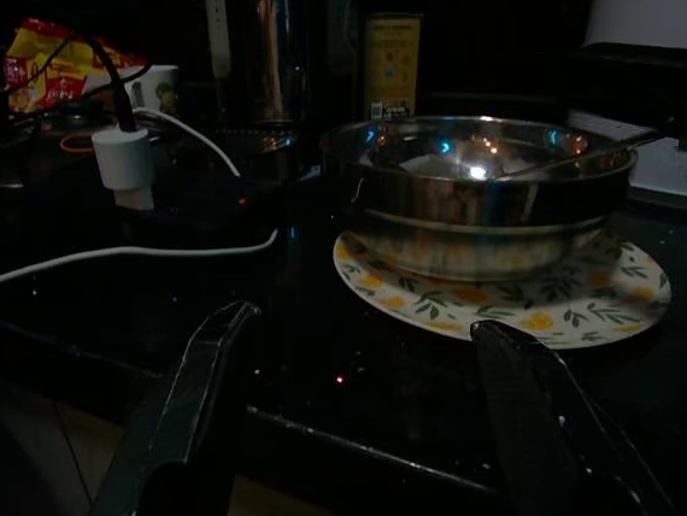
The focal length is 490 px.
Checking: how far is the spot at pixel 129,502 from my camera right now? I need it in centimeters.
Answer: 6.0
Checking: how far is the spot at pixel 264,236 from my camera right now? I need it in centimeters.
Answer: 34.6
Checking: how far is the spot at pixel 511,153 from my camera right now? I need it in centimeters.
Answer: 33.2
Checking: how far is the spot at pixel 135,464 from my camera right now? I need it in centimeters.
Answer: 6.4
